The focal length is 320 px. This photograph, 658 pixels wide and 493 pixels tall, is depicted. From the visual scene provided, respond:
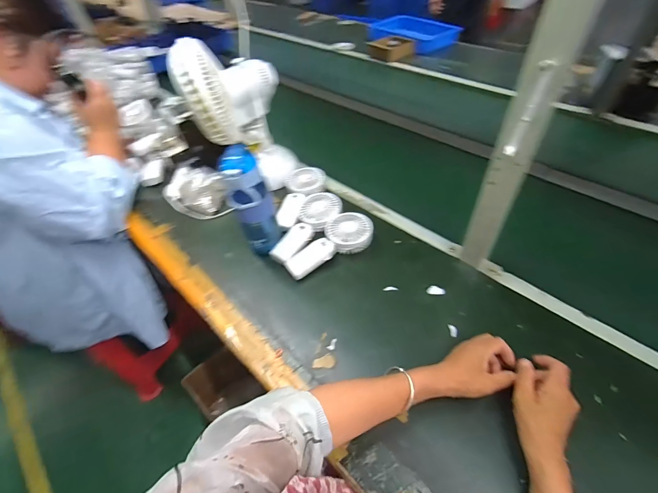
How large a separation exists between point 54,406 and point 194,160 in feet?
3.584

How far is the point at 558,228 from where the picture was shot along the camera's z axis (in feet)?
2.955

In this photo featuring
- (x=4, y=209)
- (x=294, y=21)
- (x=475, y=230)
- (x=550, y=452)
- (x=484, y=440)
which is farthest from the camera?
(x=294, y=21)

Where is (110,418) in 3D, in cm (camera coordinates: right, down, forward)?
(-79.4, 62.6, 117.7)

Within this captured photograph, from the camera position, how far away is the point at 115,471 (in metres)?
1.102

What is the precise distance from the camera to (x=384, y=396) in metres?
0.410

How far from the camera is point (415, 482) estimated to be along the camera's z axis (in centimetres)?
40.5

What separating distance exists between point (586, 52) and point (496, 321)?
3.433ft

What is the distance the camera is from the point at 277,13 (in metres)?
1.939

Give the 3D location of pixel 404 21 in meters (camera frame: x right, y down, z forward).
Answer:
(0.369, -1.096, 1.574)

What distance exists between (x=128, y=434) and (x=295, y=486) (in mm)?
1219

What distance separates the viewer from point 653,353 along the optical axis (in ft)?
1.595

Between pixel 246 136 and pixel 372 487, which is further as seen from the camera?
pixel 246 136

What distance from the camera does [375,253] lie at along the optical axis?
0.646 metres

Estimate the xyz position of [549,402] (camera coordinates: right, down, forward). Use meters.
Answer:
(0.270, 0.191, 0.396)

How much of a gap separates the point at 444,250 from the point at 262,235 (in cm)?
36.2

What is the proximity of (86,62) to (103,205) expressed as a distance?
3.031 feet

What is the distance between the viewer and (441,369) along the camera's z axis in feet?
1.372

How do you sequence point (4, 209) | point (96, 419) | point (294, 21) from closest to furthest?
point (4, 209), point (96, 419), point (294, 21)

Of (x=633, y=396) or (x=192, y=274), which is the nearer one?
(x=633, y=396)

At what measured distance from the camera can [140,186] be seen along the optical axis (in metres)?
0.848

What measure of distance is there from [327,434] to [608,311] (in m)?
0.974

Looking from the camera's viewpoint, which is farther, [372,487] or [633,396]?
[633,396]
